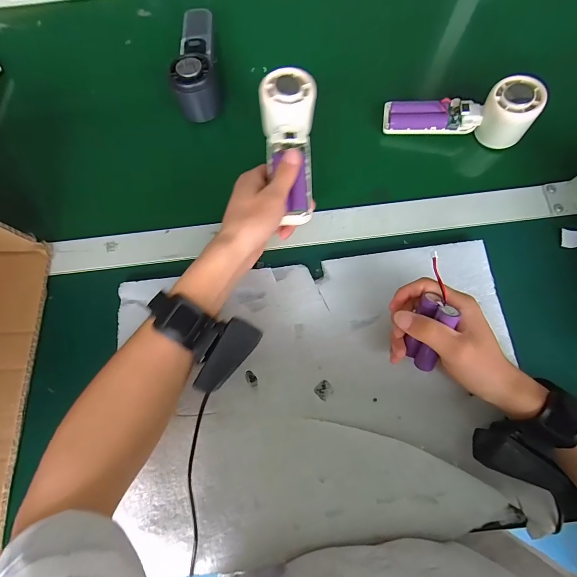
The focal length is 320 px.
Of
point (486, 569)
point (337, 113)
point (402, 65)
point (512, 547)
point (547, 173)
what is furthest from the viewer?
point (402, 65)

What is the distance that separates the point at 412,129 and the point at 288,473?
0.41 metres

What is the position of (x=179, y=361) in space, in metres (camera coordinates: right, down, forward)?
(-0.090, 0.060, 0.265)

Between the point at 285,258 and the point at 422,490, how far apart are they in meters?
0.26

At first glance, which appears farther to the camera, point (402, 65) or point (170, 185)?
point (402, 65)

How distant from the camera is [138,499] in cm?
30.5

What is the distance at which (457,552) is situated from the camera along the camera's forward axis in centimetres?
26.0

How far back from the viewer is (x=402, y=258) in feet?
1.16

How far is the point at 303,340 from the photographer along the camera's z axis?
33.8 centimetres

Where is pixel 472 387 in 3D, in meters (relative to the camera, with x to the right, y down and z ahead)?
(0.152, 0.082, 0.265)

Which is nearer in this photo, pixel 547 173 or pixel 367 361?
pixel 367 361

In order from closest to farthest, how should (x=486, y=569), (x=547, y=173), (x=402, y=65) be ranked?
(x=486, y=569), (x=547, y=173), (x=402, y=65)

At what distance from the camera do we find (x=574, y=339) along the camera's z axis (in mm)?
334

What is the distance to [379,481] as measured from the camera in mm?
286

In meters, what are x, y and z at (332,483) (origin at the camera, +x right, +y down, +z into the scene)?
(0.040, 0.177, 0.291)

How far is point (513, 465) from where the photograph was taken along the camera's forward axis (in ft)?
0.88

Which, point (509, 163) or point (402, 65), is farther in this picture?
point (402, 65)

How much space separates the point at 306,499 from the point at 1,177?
1.890ft

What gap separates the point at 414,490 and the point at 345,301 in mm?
182

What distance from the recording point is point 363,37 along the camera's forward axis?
515 mm

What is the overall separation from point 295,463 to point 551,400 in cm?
22.4

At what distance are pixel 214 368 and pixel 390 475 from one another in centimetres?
18.6

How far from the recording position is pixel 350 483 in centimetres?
28.8
